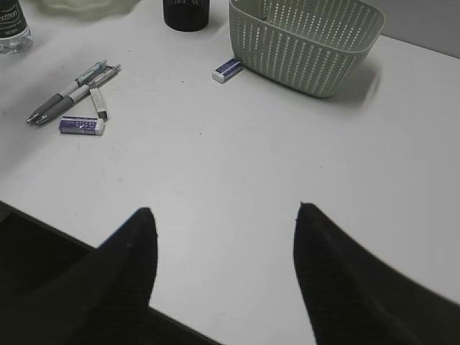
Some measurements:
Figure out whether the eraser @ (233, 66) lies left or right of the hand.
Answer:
right
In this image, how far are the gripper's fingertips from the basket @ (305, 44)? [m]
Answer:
0.383
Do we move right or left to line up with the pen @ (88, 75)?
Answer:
left
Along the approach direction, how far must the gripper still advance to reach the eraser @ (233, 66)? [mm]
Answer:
436
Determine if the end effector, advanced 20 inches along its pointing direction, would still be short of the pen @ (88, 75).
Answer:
no
